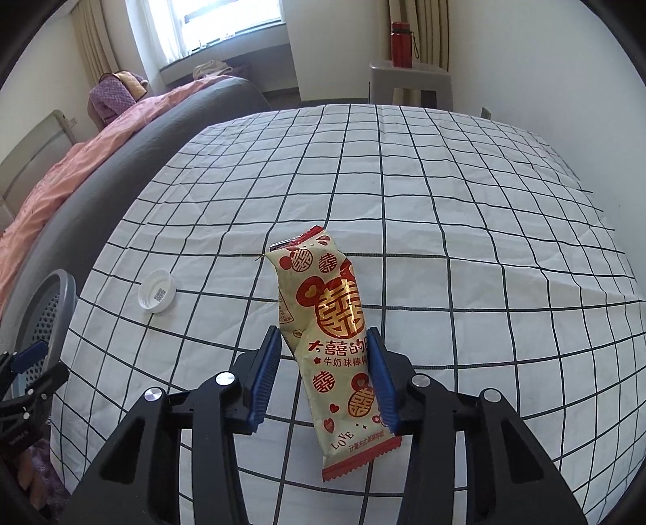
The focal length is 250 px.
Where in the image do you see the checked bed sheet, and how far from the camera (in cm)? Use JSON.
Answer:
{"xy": [443, 210], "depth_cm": 19.6}

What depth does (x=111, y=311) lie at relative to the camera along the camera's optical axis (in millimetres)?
177

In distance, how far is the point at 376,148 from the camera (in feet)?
0.899

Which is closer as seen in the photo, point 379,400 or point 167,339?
point 379,400

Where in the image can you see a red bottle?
(401, 44)

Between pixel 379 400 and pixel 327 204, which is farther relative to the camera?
pixel 327 204

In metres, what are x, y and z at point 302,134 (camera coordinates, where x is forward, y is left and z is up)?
(0.326, 0.031, 0.201)

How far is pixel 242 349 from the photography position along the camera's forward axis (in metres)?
0.151

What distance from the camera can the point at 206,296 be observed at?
180 mm

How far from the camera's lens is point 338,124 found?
0.334 meters

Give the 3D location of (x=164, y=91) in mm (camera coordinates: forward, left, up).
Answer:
(1610, 1596, 1811)

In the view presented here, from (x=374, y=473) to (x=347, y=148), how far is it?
0.317 m

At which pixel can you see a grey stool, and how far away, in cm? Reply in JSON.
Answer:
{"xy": [407, 80], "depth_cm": 59.1}

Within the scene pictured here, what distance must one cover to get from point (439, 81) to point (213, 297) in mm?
878

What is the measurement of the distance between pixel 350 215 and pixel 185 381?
0.183m

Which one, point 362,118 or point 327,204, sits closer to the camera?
point 327,204

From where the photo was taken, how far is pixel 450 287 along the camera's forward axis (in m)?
0.154

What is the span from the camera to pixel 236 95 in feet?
2.484

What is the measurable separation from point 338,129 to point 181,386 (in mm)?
357

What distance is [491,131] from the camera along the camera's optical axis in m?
0.302
